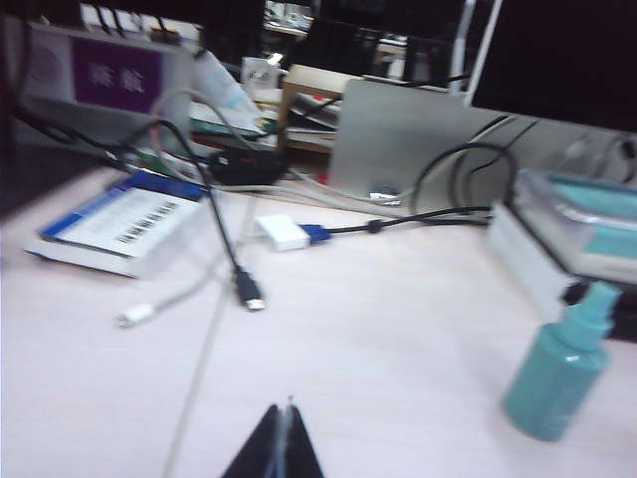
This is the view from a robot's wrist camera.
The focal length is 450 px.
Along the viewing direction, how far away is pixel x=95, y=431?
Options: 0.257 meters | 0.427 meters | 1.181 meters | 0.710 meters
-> 0.257 meters
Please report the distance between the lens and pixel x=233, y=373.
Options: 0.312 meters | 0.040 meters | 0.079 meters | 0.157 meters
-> 0.312 meters
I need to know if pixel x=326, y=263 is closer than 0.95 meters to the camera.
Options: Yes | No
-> Yes
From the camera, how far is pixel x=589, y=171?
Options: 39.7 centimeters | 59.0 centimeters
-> 59.0 centimeters
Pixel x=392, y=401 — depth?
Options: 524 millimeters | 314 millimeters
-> 314 millimeters
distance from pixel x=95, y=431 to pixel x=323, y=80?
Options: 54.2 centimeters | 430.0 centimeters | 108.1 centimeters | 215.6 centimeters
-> 54.2 centimeters
